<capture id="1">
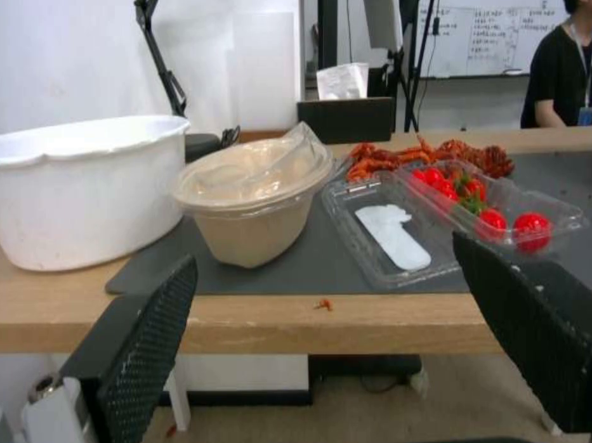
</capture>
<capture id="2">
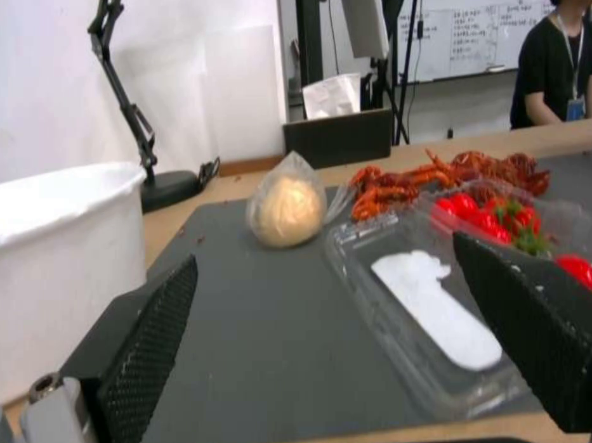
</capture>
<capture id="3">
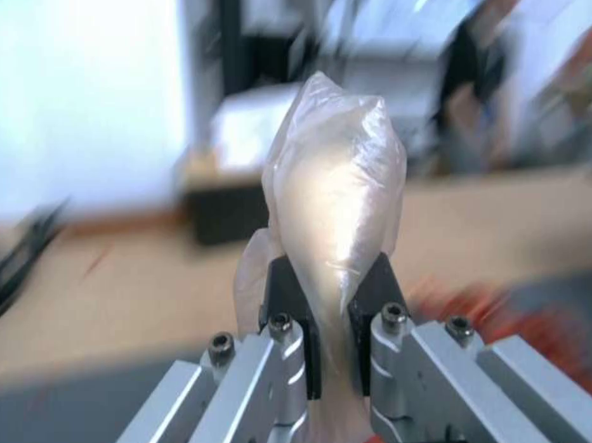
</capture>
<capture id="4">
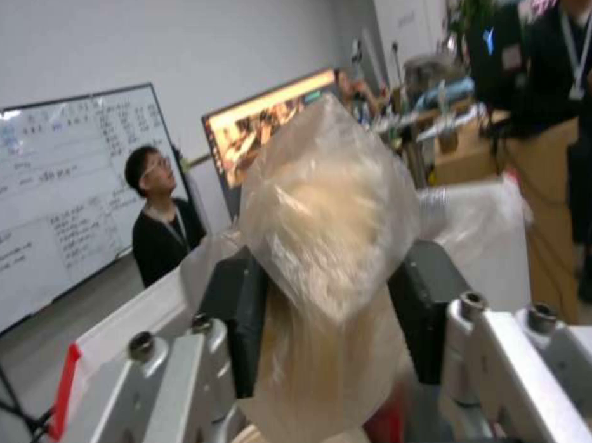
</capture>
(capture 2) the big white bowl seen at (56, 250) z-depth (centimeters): 21.0
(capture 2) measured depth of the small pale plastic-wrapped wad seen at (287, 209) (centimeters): 34.9
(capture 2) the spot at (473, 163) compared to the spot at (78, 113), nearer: spot at (473, 163)
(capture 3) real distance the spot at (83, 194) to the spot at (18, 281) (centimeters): 13.3
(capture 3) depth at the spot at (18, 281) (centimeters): 32.1
